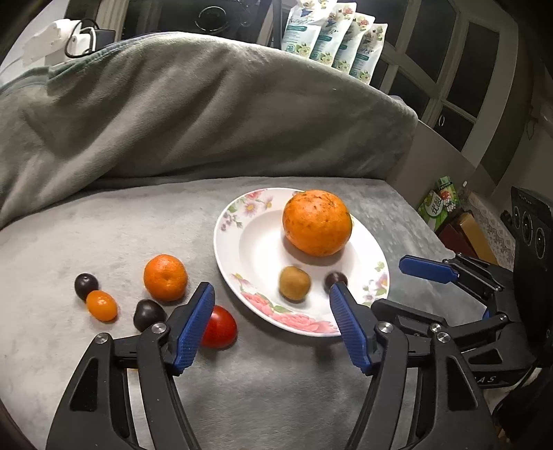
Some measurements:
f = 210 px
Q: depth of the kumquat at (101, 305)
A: Somewhere near 11.5 cm.
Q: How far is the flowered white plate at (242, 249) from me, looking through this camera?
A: That's 19.4 cm.
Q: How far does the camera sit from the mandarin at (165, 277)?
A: The camera is 14.0 cm from the mandarin at (165, 277).
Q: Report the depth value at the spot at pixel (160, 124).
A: Maybe 19.8 cm.
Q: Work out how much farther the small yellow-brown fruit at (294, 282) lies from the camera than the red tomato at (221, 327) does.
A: 4.0 cm, approximately.
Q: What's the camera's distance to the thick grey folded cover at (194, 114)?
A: Estimated at 21.3 cm.
